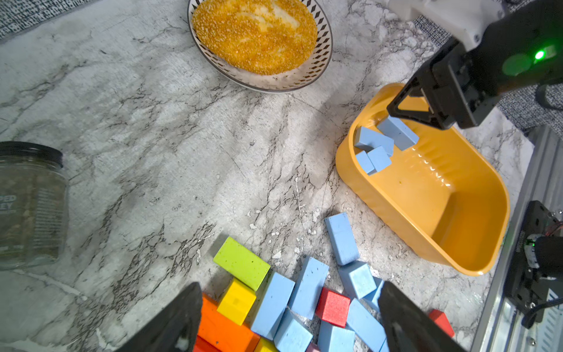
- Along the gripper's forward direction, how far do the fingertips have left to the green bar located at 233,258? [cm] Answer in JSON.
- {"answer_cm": 9.5}
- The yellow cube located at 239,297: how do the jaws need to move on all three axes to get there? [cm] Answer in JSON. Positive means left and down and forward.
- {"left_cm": 4.9, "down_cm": 10.2, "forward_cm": 6.5}
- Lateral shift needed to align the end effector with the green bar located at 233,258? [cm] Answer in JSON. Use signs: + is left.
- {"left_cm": 5.9}
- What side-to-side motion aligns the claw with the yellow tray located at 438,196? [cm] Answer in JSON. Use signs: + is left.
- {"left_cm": -24.9}
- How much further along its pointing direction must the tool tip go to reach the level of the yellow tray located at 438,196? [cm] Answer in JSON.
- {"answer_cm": 21.4}
